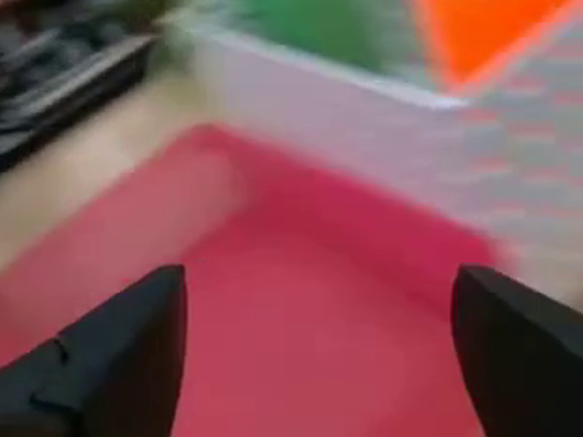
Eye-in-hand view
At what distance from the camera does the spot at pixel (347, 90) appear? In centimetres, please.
Around 25.5 cm.
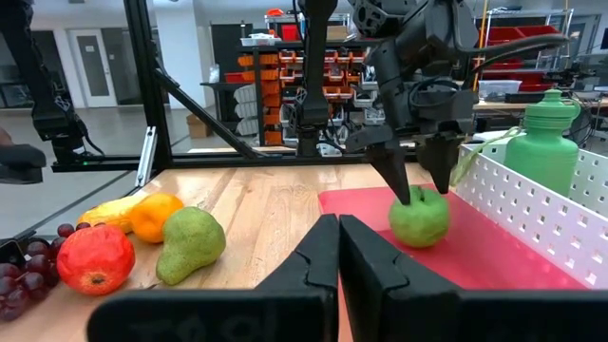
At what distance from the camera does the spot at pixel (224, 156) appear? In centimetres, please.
Around 79.9 cm.
